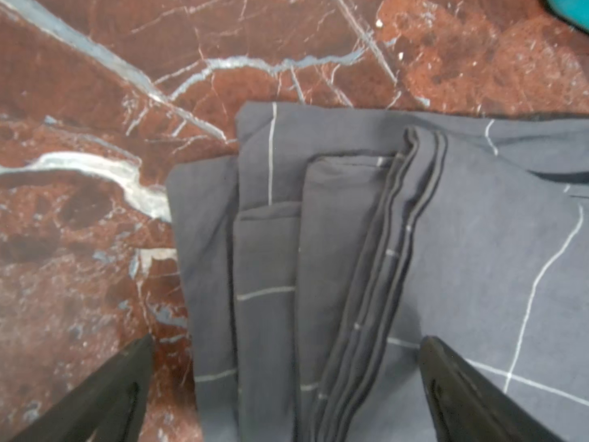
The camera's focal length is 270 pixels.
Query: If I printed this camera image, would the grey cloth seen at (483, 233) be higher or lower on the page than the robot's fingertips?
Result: higher
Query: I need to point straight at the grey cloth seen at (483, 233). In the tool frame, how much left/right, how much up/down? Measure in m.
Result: 0.075 to the right and 0.031 up
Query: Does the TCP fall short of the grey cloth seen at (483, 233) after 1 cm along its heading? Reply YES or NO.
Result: YES
